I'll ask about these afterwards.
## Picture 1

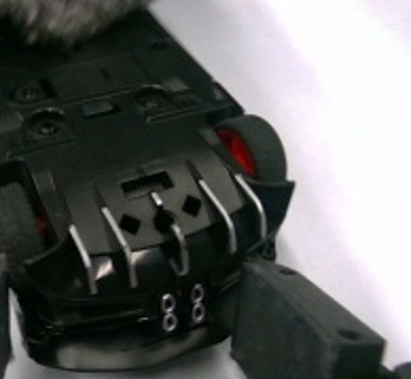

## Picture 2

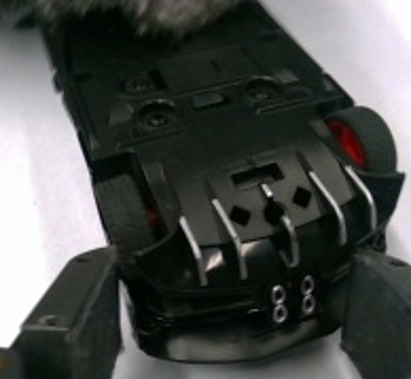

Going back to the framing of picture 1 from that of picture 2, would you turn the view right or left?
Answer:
right
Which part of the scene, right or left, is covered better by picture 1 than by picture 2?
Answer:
right
